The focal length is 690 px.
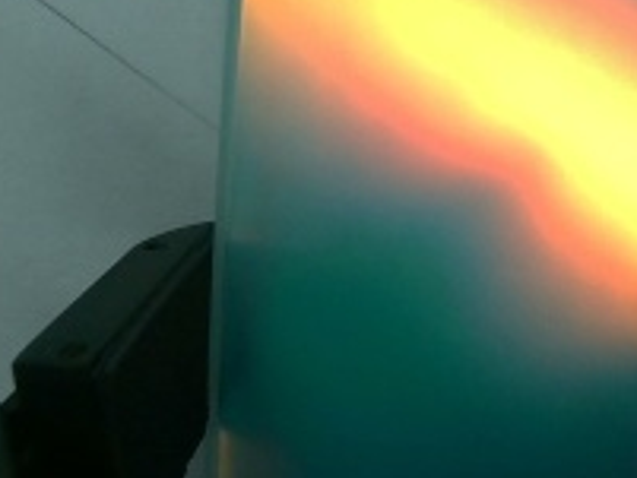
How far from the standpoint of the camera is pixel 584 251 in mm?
80

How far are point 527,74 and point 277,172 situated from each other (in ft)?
0.11

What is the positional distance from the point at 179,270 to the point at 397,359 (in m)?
0.03

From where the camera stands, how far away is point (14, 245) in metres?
0.11

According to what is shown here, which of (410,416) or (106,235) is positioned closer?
(410,416)

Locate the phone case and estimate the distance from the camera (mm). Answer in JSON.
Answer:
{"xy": [495, 232], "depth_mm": 82}

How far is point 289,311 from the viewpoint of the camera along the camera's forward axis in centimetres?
8.7

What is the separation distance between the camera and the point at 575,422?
8.0cm

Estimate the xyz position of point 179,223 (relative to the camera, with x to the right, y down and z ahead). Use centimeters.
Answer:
(-1.9, -0.2, 10.2)

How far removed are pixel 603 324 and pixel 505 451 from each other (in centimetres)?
1.9

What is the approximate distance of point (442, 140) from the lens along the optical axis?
0.273ft

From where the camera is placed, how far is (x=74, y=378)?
2.56 inches

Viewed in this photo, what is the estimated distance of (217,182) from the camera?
9.6cm

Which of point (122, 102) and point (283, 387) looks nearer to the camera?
point (283, 387)

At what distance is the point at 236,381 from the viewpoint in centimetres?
8.8

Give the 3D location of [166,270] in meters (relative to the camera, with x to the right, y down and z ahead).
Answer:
(-0.017, 0.004, 0.081)
